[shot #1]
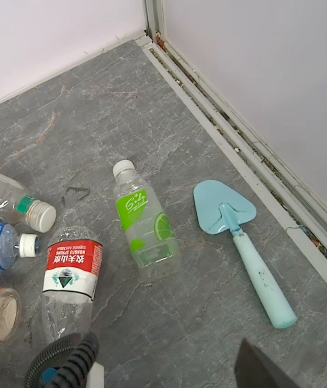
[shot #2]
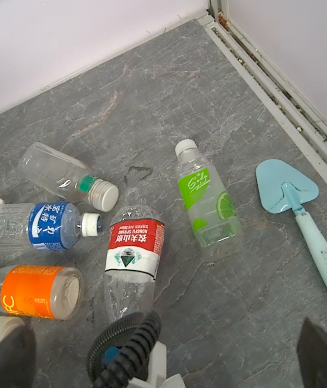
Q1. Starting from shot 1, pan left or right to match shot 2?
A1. Left.

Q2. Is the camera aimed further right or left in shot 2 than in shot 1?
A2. Left.

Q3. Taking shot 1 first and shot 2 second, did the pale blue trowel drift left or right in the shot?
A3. Right.

